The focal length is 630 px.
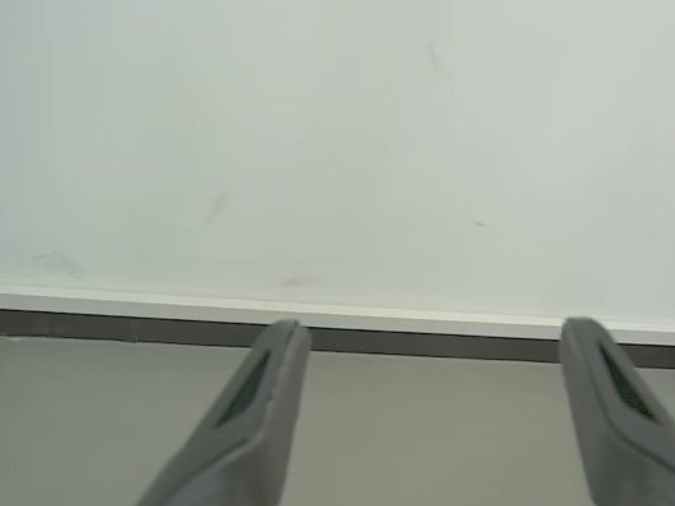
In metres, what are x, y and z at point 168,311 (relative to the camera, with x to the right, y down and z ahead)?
(-0.192, 0.069, 0.747)

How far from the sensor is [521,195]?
0.655 meters

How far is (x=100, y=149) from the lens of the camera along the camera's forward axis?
2.132ft

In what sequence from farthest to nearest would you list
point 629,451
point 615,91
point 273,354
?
point 615,91 > point 273,354 > point 629,451

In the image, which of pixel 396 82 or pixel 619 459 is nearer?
pixel 619 459

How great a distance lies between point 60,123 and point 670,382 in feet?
2.495

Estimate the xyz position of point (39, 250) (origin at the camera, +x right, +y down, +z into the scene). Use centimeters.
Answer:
(-32.0, -0.1, 72.0)

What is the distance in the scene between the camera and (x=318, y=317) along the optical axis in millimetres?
738

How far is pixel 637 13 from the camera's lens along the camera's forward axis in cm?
54.8

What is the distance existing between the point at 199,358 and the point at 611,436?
0.725 metres

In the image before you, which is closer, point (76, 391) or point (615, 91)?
point (615, 91)

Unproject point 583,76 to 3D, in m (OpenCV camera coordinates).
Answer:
(0.234, -0.169, 0.582)

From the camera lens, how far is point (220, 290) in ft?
2.432

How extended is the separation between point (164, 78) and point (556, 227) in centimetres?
42.6

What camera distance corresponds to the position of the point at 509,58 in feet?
1.894

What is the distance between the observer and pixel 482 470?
2.116 ft

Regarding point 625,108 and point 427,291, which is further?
point 427,291

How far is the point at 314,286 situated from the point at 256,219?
105mm

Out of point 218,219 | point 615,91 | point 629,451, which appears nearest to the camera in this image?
point 629,451

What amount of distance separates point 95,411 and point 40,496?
106 millimetres

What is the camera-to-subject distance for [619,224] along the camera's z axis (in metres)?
0.669

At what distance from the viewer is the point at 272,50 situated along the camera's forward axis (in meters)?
0.588

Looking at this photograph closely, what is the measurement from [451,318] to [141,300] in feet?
1.178
